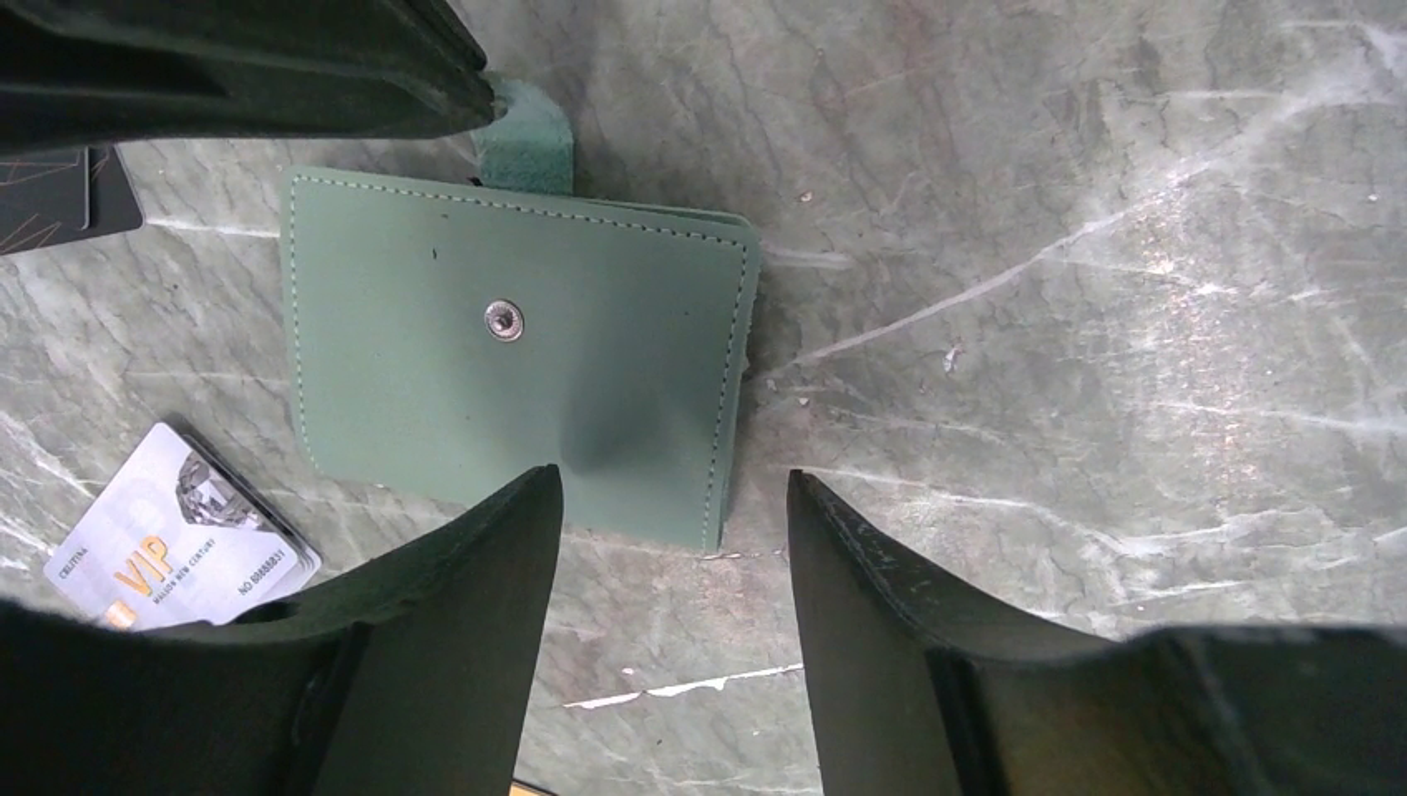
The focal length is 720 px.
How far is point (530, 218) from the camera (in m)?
0.144
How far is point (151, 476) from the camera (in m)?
0.205
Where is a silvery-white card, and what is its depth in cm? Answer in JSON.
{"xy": [173, 556], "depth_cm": 21.4}
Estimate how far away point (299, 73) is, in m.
0.083
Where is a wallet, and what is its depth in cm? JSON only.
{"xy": [515, 324], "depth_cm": 15.2}
